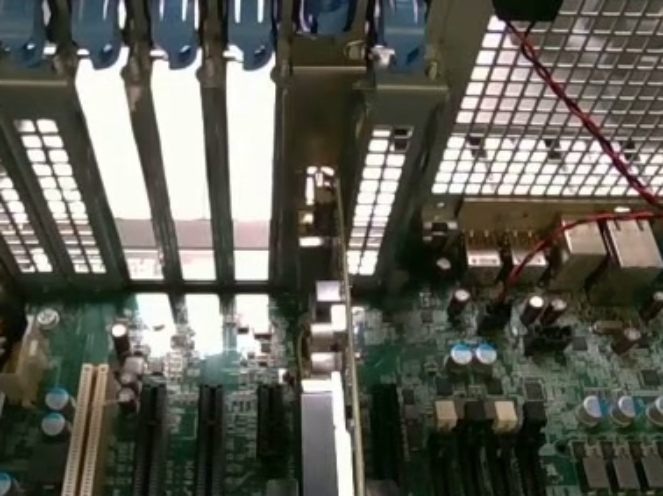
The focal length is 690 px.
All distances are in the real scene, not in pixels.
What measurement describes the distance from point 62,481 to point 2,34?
0.469 feet

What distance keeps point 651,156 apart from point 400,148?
0.10m

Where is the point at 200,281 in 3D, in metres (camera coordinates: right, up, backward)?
(-0.051, -0.013, -0.267)

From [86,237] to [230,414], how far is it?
0.08 m

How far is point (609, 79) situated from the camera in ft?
0.70

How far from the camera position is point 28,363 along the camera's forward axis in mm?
230

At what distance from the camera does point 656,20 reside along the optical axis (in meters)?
0.20

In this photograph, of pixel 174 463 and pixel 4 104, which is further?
pixel 174 463

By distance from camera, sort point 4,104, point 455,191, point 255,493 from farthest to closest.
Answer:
point 455,191, point 255,493, point 4,104

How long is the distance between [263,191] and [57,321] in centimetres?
10.0

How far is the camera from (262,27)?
0.18 m

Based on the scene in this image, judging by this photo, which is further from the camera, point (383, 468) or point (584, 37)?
point (383, 468)

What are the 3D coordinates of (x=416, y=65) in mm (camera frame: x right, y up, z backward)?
(23, 50, -189)

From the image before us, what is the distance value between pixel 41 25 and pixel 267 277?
0.13 metres

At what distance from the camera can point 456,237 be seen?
0.28m

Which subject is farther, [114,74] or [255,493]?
[255,493]

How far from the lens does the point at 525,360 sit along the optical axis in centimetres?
26.8

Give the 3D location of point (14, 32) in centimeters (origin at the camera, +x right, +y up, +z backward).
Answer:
(-8.2, 5.6, -17.1)

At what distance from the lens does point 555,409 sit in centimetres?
25.8

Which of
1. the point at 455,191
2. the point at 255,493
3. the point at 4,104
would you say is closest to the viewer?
the point at 4,104

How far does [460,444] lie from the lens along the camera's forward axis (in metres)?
0.24

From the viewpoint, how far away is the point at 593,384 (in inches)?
10.44

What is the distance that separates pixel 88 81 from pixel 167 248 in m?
0.08
